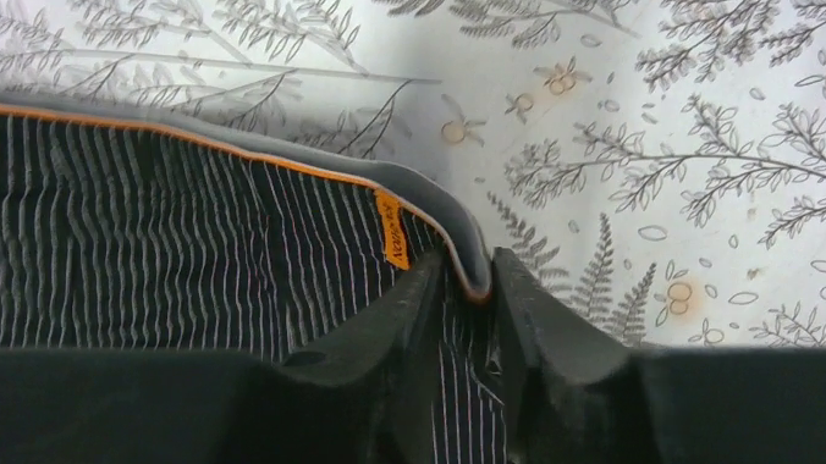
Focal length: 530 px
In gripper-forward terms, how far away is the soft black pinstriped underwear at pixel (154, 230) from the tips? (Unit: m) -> 0.039 metres
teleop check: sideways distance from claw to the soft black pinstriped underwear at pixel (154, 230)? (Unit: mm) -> left 122 millimetres
